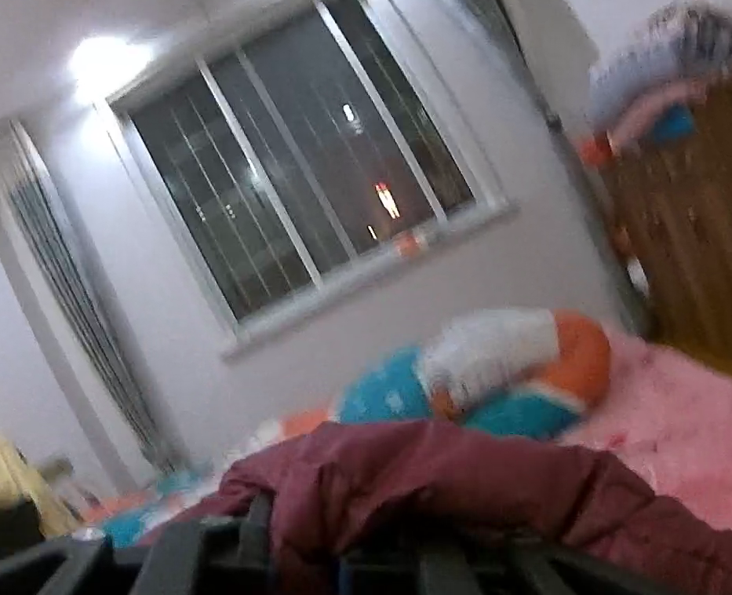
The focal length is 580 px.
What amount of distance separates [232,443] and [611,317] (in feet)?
5.828

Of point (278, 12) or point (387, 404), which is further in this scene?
point (278, 12)

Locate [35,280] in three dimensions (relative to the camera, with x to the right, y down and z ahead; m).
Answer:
(-1.475, -0.104, 2.325)

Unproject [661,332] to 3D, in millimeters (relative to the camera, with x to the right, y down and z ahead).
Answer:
(1248, 120, 2230)

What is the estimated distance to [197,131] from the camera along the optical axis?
100.02 inches

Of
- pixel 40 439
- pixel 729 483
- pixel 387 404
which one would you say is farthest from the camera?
pixel 40 439

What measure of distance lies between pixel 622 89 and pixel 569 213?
36.56 inches

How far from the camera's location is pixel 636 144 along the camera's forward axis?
1.688 meters

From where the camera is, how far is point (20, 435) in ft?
6.420

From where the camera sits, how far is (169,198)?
252.9 cm

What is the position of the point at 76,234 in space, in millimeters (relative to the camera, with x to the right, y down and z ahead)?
(-1294, -309, 2395)

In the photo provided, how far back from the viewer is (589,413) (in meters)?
0.930

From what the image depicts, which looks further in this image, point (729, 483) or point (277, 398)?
point (277, 398)

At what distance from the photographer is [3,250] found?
2285 mm

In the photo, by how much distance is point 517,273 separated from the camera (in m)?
2.419

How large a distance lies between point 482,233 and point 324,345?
82.3 centimetres

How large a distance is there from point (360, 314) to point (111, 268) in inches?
45.17

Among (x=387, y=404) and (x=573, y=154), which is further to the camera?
(x=573, y=154)

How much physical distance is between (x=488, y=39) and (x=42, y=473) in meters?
2.474

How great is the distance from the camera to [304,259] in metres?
2.587

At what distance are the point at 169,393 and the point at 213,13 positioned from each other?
1.745 metres

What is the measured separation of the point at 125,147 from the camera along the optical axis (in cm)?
242.1

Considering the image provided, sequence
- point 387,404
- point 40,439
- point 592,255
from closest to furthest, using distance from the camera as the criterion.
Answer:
point 387,404 < point 40,439 < point 592,255
